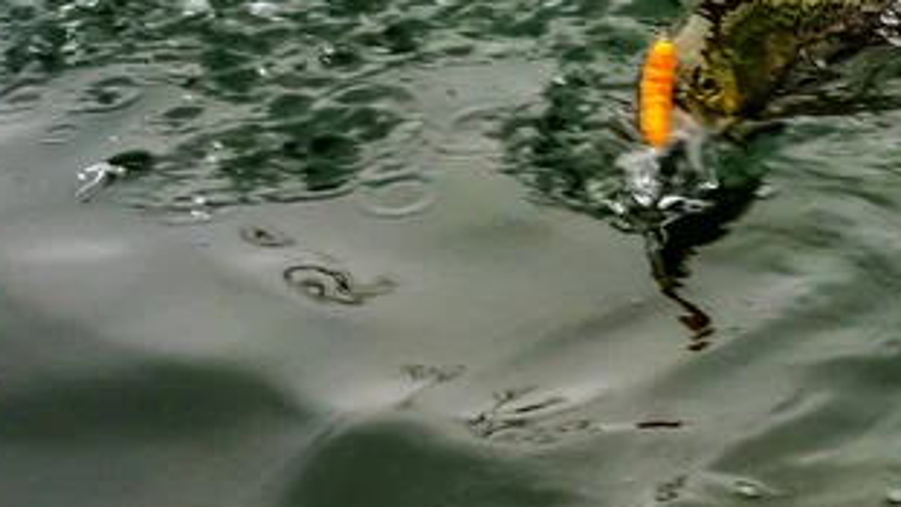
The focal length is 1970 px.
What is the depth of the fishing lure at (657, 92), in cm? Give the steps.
Edges: (663, 36), (654, 147)
Physical size ≈ 24.2 cm
Apparent size = √((663 − 654)² + (147 − 36)²) = 111 px
Distance from the camera = focal length × physical size / apparent size = 1970 × 24.2 / 111 = 429.5 cm
